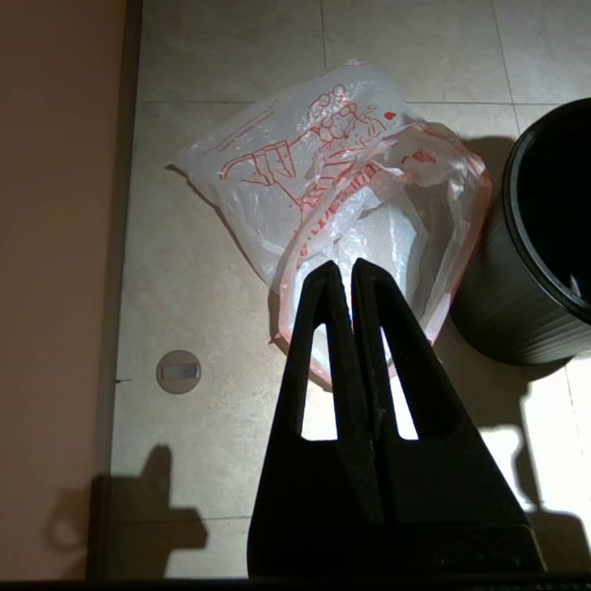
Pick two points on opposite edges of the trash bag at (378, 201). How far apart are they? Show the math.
Actual size ≈ 32.9 cm
Opposite edges: (257, 272), (468, 149)
Size in the image = √((468 - 257)² + (272 - 149)²) = 244 px
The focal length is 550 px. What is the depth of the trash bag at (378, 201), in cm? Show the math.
Distance = focal length × actual size / size in the image = 550 × 32.9 / 244 = 74.2 cm
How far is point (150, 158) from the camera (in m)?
0.88
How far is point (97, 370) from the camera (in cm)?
66.7
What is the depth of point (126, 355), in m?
0.75
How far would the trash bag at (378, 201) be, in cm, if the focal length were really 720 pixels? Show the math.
Distance = focal length × actual size / size in the image = 720 × 32.9 / 244 = 97.1 cm
